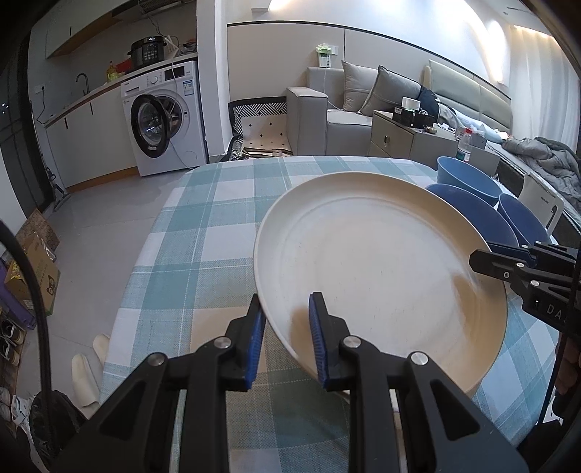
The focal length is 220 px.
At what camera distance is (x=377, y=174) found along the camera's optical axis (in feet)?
0.646

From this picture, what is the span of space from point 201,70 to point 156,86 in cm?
33.1

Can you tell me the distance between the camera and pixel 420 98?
4.239 feet

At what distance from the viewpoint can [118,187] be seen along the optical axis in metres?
1.458

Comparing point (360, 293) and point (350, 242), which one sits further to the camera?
point (350, 242)

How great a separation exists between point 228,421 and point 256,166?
48.1cm

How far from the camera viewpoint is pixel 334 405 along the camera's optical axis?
15.1 cm

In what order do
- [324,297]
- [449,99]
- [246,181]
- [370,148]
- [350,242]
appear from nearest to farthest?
[324,297] → [350,242] → [246,181] → [370,148] → [449,99]

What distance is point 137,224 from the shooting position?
3.567 feet

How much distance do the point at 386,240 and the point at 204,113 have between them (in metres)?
1.610

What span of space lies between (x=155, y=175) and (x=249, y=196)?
1.594 meters

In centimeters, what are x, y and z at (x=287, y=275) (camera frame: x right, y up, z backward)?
(-0.2, -2.5, -14.2)

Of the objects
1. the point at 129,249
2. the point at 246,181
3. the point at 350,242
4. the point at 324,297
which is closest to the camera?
the point at 324,297

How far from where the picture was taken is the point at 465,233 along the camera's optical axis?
0.161 metres

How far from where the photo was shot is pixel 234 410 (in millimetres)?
146

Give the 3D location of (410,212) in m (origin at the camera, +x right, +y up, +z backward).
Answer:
(0.116, 0.024, -0.194)

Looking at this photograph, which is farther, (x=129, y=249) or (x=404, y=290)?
(x=129, y=249)

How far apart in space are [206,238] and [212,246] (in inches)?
0.85

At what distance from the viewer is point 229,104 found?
1703 mm

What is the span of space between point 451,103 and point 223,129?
232.7cm

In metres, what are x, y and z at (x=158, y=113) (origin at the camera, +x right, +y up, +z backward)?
(-0.815, 0.764, -1.053)

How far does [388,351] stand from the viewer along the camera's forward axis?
0.115 meters
